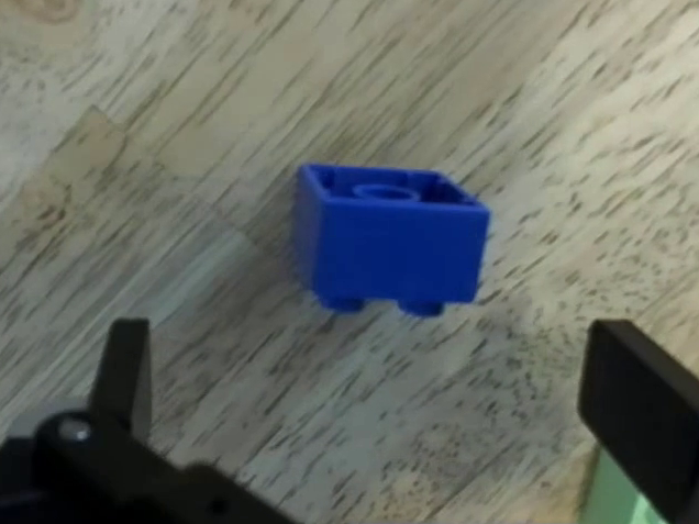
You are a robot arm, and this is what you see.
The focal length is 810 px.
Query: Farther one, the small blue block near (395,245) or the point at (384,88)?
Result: the point at (384,88)
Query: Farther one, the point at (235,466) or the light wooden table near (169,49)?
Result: the point at (235,466)
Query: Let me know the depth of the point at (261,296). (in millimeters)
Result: 185 mm
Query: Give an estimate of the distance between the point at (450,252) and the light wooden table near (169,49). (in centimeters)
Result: 7 cm
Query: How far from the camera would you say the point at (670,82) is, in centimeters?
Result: 19 cm
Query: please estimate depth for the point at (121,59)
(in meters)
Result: 0.16 m
